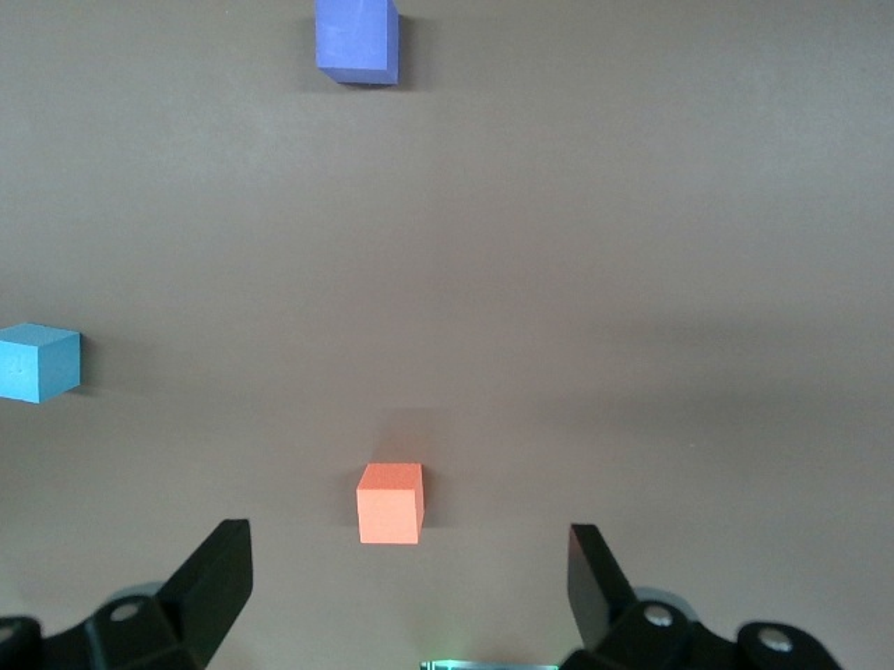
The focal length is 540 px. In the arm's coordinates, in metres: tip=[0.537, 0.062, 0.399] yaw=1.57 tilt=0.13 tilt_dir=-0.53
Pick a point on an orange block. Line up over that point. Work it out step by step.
Orange block: pixel (389, 489)
Where the gripper would land: (460, 307)
Gap right in the image ≈ -0.074 m
Gap up in the image ≈ -0.182 m
Image right, in the arm's axes = (cos(yaw), sin(yaw)) = (cos(1.57), sin(1.57)) = (0.001, 1.000)
Image up, in the arm's axes = (-sin(yaw), cos(yaw)) = (-1.000, 0.001)
Move = gap right * image right + gap up * image up = -0.074 * (0.001, 1.000) + (-0.182) * (-1.000, 0.001) = (0.182, -0.074) m
Goal = tip + move = (0.537, 0.062) + (0.182, -0.074) = (0.719, -0.012) m
Distance to move = sqrt(0.182^2 + (-0.074)^2) = 0.196 m
Lined up to begin with (within 0.02 m)? 0.196 >= 0.02, so no
